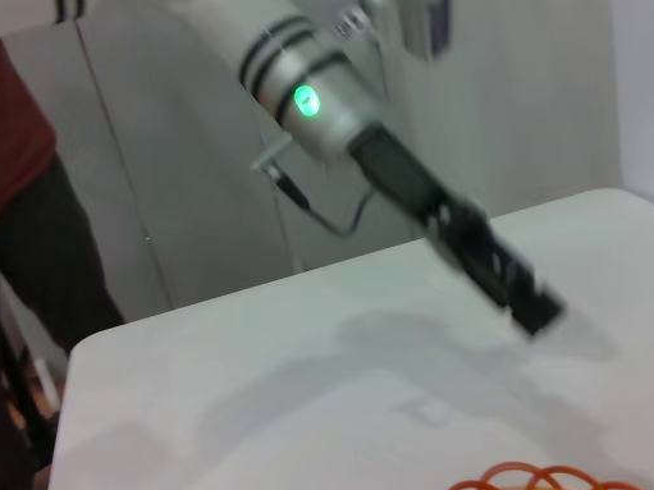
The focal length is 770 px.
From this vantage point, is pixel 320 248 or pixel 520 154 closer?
pixel 520 154

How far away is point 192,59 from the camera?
183.7 centimetres

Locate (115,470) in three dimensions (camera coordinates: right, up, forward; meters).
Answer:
(-0.150, -0.160, 0.566)

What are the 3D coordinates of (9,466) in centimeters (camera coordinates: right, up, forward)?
(-53.8, -37.6, 135.5)

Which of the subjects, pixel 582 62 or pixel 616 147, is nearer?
pixel 616 147

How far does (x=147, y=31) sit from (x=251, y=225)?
0.550 metres

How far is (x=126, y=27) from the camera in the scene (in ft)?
5.856

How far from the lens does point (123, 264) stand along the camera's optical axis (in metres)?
2.036

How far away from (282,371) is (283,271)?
147.5cm

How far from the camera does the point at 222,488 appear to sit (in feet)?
1.722

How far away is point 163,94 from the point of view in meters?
1.862

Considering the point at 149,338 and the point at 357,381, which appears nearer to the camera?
the point at 357,381

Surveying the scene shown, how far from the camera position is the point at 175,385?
0.656 m

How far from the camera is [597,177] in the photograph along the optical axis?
110.9cm

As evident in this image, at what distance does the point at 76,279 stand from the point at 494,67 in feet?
2.648

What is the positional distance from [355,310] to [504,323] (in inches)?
5.54

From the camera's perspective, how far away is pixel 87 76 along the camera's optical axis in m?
1.822
